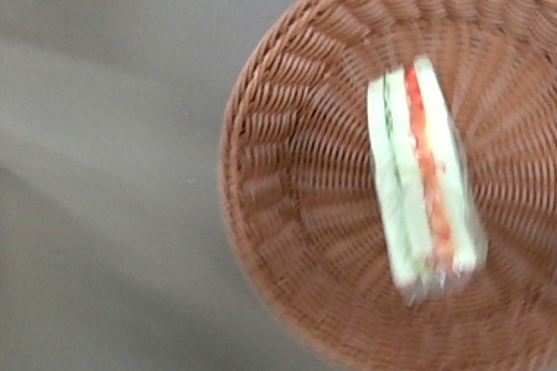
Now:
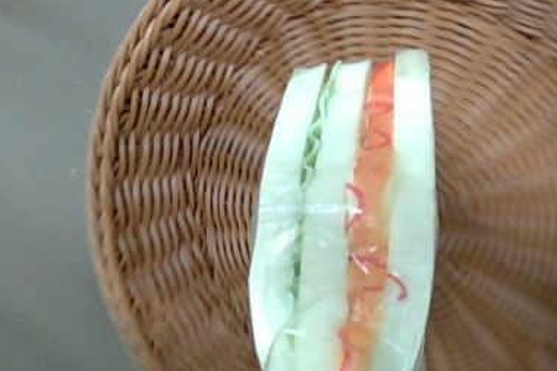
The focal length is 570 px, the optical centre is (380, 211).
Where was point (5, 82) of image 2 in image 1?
[128, 120]
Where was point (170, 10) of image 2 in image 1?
[270, 58]
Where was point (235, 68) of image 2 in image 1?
[309, 88]
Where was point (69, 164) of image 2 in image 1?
[186, 176]
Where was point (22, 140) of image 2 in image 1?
[147, 162]
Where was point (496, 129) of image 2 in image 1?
[506, 109]
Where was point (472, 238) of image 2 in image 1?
[498, 189]
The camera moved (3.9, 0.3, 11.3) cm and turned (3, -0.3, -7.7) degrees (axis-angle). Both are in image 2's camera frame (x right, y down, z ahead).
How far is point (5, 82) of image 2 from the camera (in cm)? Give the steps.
Match in image 1: (128, 120)
Lens distortion: small
Without the rotation = (128, 120) rotated by (-3, 0.3, 7.7) degrees = (146, 118)
Shift in x = 146 - 5 = 141 px
Pixels from centre = 146 - 380 = -234 px
Depth = (focal length * move right - pixels from centre * move ahead) / shift = (570 * 3.9 - (-234) * 11.3) / 141 = (2223 - (-2644.2)) / 141 = 4867.2 / 141 = 34.5 cm
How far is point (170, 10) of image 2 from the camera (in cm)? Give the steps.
Match in image 1: (270, 58)
Lens distortion: small
Without the rotation = (270, 58) rotated by (-3, 0.3, 7.7) degrees = (294, 77)
Shift in x = 294 - 170 = 124 px
Pixels from centre = 294 - 380 = -86 px
Depth = (focal length * move right - pixels from centre * move ahead) / shift = (570 * 3.9 - (-86) * 11.3) / 124 = (2223 - (-971.8)) / 124 = 3194.8 / 124 = 25.8 cm
